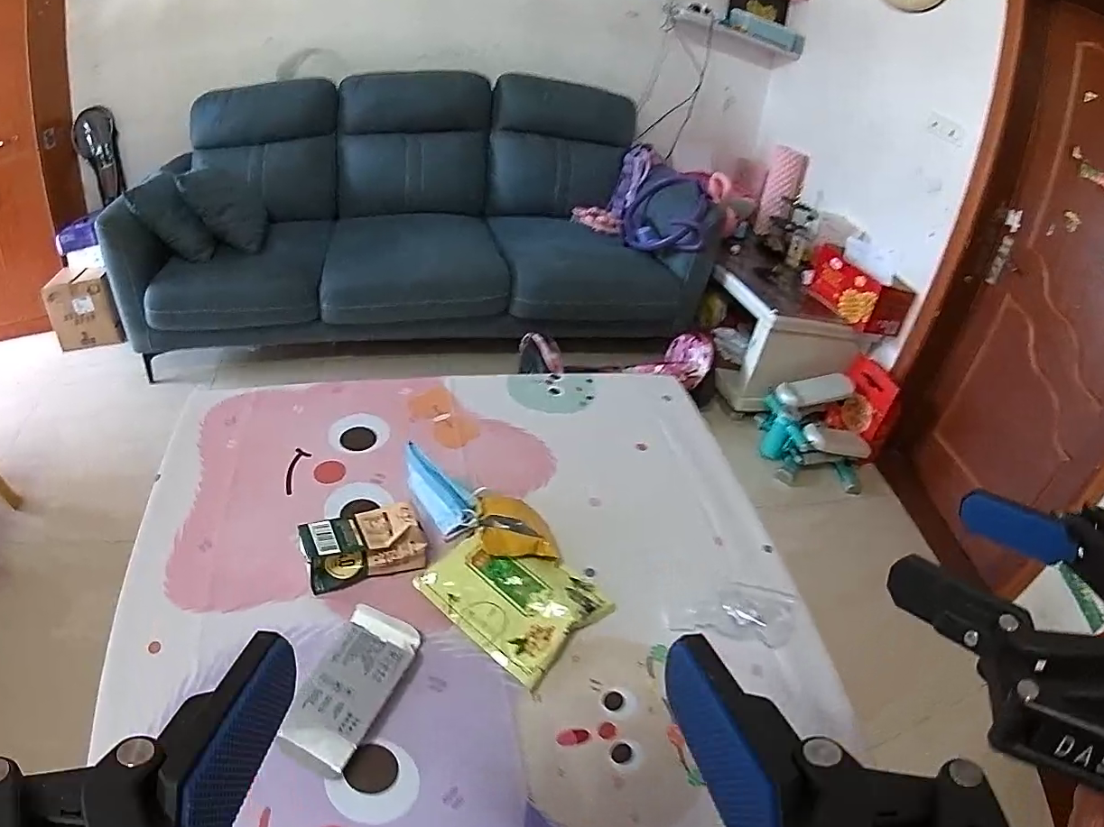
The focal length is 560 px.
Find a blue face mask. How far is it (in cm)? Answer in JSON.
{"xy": [440, 489], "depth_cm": 51.5}
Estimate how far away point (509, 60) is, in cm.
182.7
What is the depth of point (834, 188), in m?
1.771
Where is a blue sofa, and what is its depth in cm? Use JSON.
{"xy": [408, 214], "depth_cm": 193.2}
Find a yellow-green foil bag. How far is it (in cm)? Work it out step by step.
Location: (512, 597)
Edge pixels: (460, 543), (563, 642)
Apparent size = √((563 - 460)² + (642 - 543)²) = 143 px
Physical size ≈ 12.1 cm
Distance = focal length · physical size / apparent size = 560 · 12.1 / 143 = 47.4 cm
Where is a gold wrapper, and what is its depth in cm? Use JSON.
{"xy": [516, 525], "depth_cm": 47.8}
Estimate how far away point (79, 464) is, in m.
1.398
